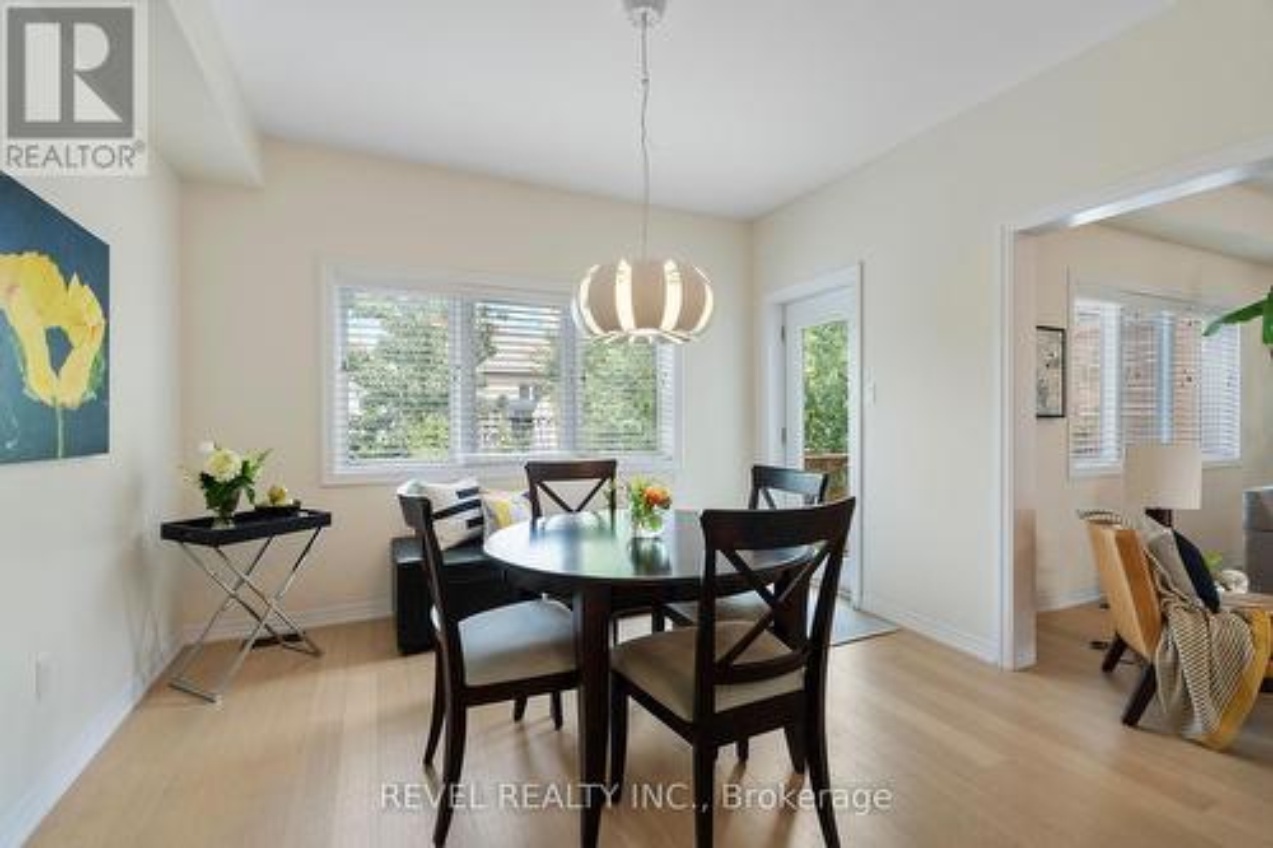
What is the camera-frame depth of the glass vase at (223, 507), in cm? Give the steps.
Opposite edges: (224, 491), (224, 528)
Real span parallel to the image plane ≈ 17.0 cm
Span in the image = 528 − 491 = 37 px
Focal length ≈ 580 px
Depth = focal length × real span / span in the image = 580 × 17.0 / 37 = 266.5 cm
